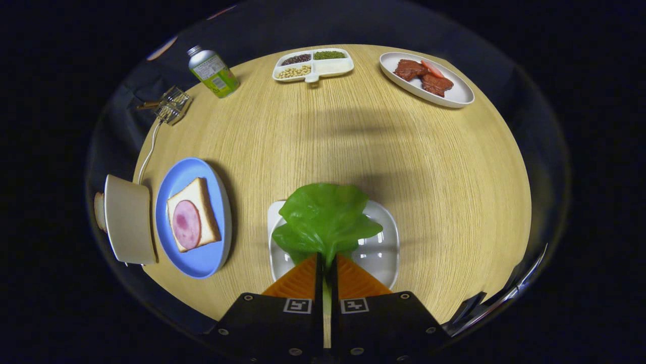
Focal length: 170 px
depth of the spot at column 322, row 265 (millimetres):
125
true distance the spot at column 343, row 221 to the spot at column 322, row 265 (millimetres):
50
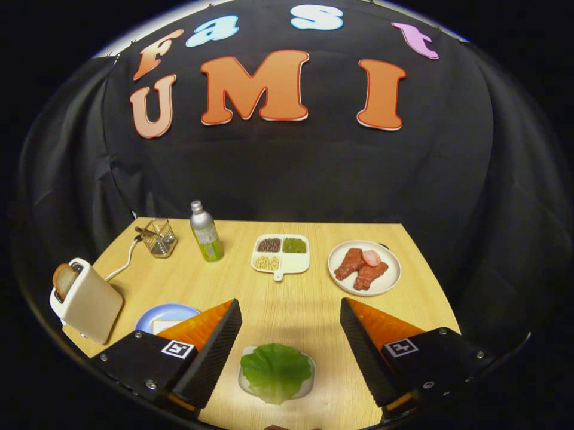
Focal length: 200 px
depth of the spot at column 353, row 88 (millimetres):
419
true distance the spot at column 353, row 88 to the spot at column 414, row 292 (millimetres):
652
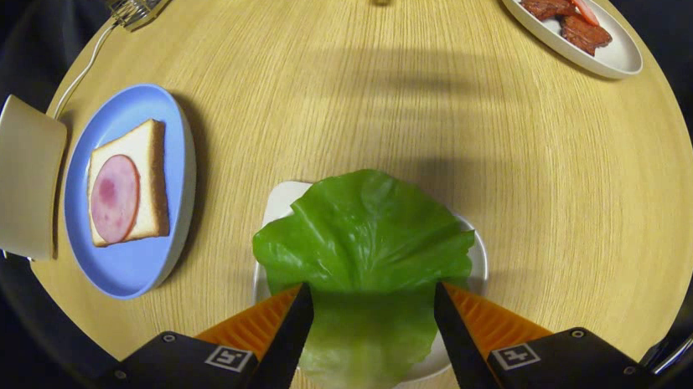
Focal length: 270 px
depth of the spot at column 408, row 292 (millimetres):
142
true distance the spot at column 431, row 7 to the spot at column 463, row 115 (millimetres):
145
